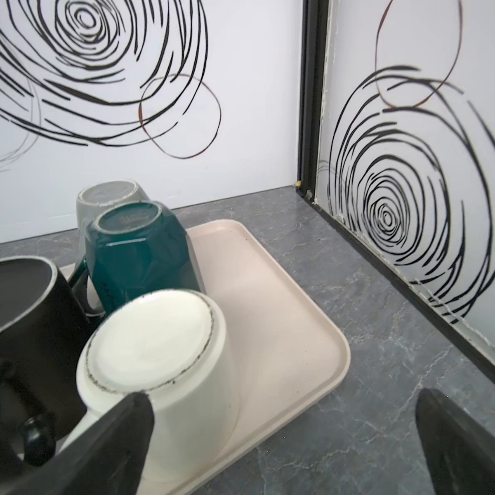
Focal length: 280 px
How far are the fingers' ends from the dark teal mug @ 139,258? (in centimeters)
~14.6 cm
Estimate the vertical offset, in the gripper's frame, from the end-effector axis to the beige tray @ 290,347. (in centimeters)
down by 9.9 cm
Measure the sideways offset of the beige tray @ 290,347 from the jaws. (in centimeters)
right by 0.4 cm
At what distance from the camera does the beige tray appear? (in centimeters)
~24.8 cm
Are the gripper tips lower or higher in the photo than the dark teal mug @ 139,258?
lower
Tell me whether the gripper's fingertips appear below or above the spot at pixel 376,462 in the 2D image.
above
